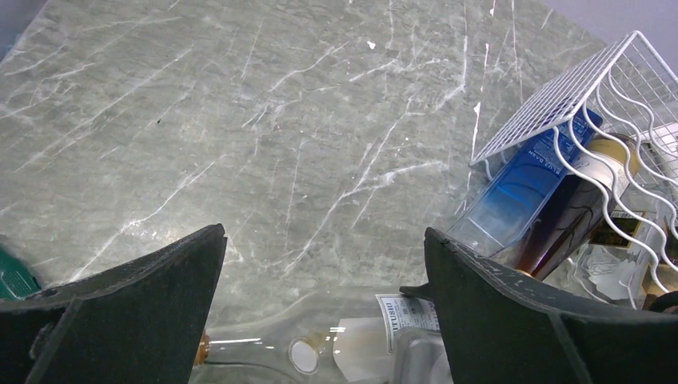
How long is a straight line from the fingertips to the blue bottle located at (x=497, y=219)? Answer in a sentence. The blue bottle located at (x=497, y=219) is located 0.279 m from the end effector's fingertips.
How long is a straight line from the fingertips to the wine bottle located at (x=571, y=215)? Answer in a sentence. The wine bottle located at (x=571, y=215) is located 0.400 m from the end effector's fingertips.
